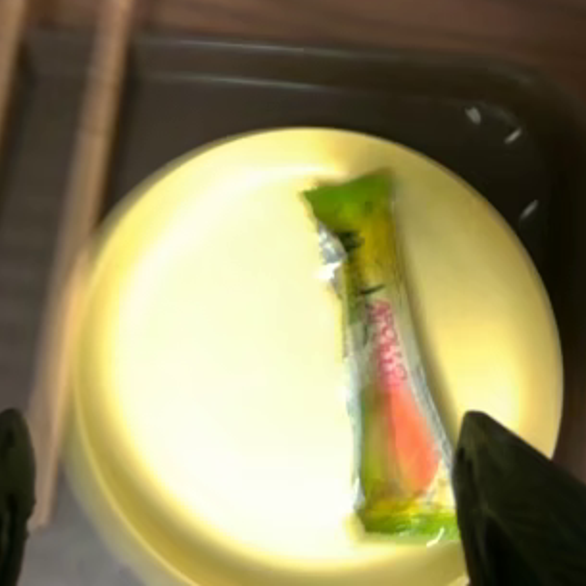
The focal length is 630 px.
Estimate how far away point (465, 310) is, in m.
0.241
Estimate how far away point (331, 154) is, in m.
0.258
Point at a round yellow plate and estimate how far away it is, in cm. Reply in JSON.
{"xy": [210, 419], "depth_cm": 25.5}
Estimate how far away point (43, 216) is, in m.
0.291
